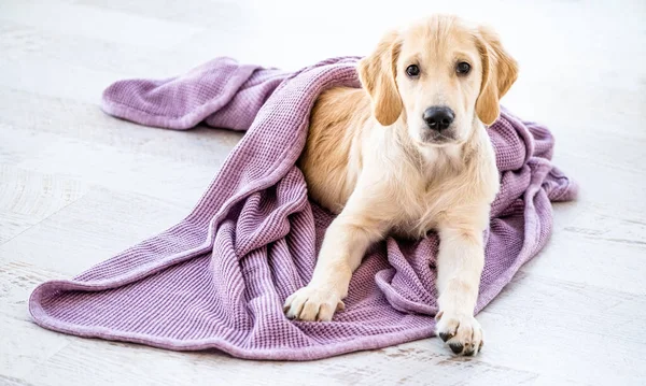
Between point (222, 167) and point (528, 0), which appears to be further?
point (528, 0)

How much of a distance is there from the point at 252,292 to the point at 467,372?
2.03 feet

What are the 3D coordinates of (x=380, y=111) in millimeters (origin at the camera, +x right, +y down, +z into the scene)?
(164, -232, 2598)

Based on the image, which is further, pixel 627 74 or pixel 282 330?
pixel 627 74

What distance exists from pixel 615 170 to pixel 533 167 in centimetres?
41

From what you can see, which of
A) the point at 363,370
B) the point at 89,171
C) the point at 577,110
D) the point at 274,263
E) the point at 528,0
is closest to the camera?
the point at 363,370

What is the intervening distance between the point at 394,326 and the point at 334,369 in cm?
24

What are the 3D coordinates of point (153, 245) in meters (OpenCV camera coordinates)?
(-0.50, 0.16, 2.70)

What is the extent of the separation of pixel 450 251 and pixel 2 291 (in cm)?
124

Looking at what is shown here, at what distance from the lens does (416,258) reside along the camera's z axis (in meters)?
2.68

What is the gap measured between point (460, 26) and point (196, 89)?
1.47m

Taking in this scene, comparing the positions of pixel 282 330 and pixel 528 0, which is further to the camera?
pixel 528 0

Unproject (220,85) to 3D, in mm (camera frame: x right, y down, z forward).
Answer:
(-408, -428, 3635)

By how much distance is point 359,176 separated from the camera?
287 cm

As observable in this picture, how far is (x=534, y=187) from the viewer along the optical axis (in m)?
3.16

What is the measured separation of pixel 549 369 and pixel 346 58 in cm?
156

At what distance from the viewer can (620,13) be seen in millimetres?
5605

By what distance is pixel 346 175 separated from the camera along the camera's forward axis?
298 centimetres

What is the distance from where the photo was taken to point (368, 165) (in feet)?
9.10

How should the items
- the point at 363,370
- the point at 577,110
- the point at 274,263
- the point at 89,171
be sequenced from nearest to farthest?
the point at 363,370
the point at 274,263
the point at 89,171
the point at 577,110

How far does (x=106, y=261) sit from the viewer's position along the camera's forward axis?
2.57 m

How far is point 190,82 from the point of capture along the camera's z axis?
3.69 meters

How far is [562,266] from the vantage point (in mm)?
2803
